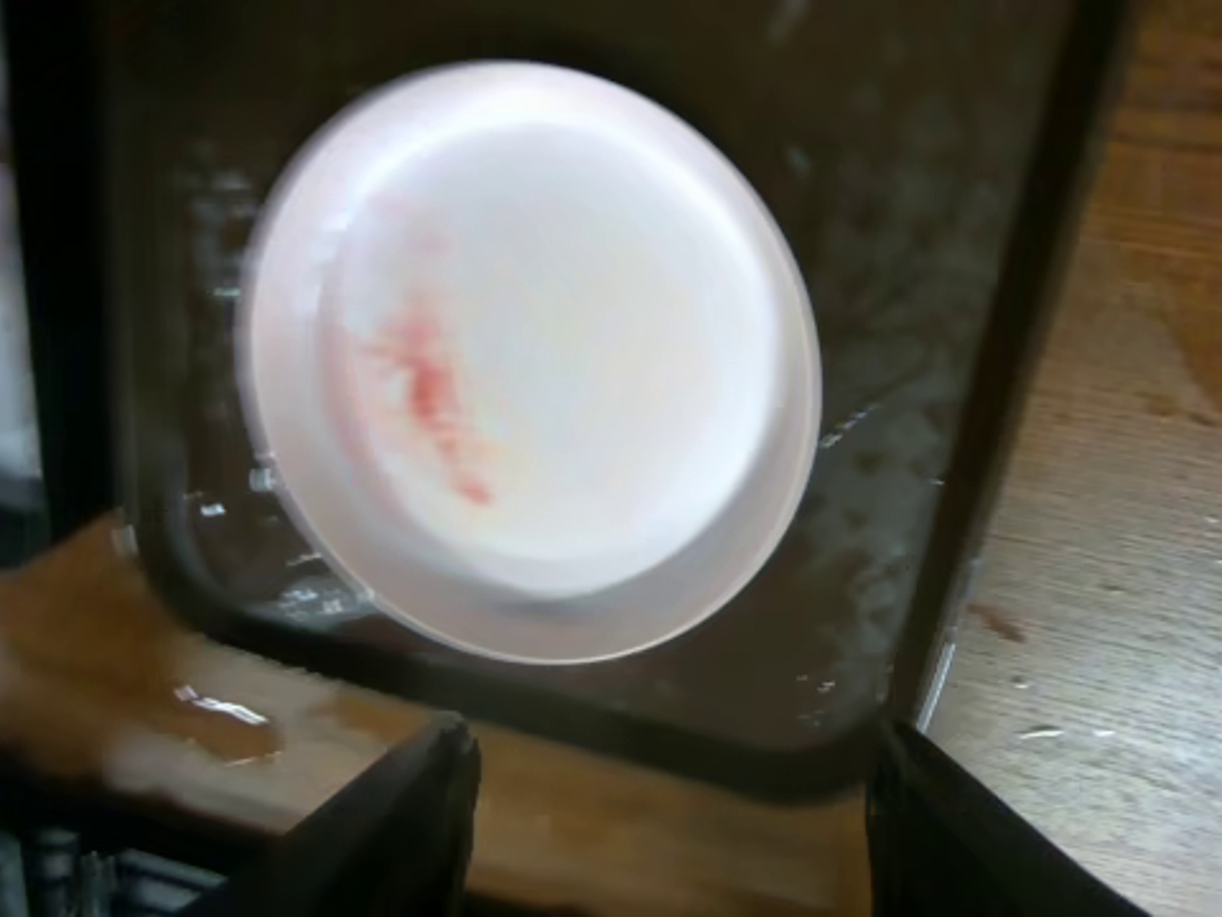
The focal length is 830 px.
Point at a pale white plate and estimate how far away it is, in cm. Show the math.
Position in the image: (528, 357)
Edge pixels: (528, 64), (528, 661)
Size in the image = 661 - 64 = 597 px
Real size ≈ 20.0 cm
Distance from the camera = focal length · real size / size in the image = 830 · 20.0 / 597 = 27.8 cm
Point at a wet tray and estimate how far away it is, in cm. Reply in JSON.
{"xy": [902, 113], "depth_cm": 23.5}
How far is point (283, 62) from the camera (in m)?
0.270
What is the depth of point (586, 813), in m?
0.320
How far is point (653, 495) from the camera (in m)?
0.281
